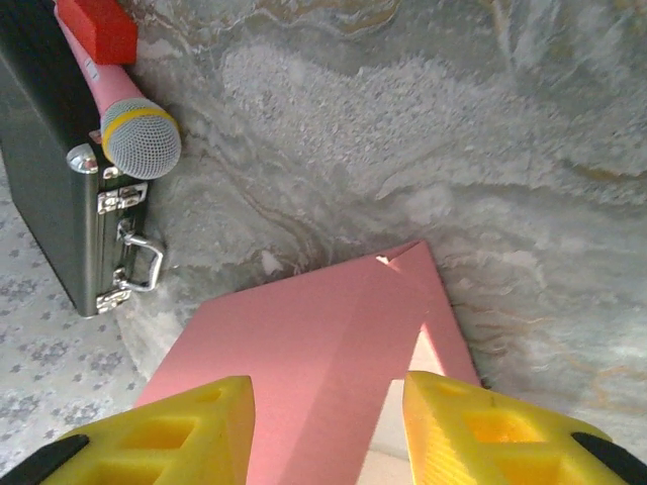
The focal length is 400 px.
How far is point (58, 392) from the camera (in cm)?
62.4
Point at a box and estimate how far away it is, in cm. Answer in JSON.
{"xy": [303, 354], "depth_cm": 15.9}
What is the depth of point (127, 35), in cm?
28.1
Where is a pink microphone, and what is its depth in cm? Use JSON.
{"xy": [141, 143], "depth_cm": 25.8}
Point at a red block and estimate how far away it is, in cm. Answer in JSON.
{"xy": [95, 28], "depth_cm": 26.4}
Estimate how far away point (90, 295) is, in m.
0.44
